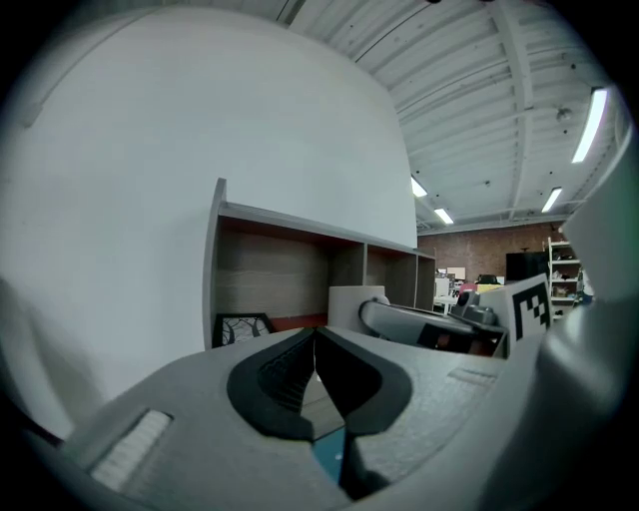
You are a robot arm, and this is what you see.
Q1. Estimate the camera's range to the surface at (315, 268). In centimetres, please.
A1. around 42.5 cm

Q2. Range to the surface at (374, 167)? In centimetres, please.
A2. around 61.0 cm

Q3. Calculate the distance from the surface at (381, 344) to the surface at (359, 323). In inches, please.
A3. around 3.5 in

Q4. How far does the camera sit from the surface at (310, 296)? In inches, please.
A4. around 16.2 in

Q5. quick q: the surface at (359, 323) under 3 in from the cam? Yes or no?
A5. no

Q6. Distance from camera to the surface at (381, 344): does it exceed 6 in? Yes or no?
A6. no

